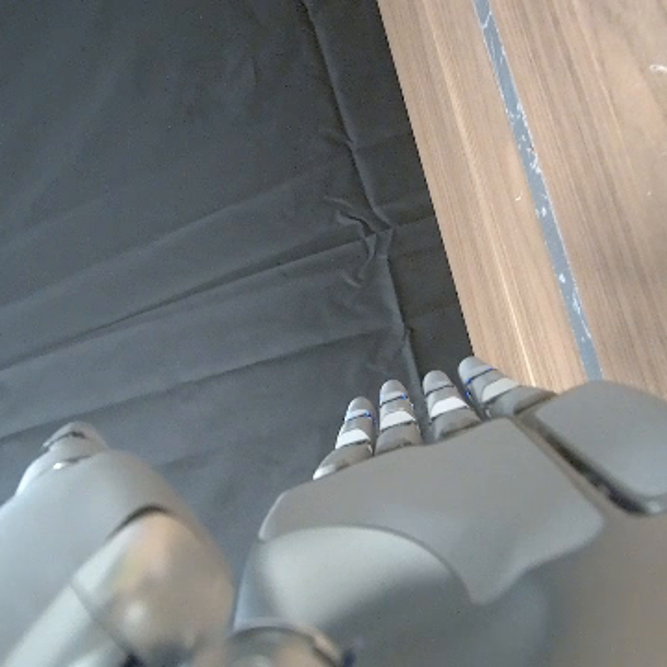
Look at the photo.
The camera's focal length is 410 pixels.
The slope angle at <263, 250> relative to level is 89 degrees.
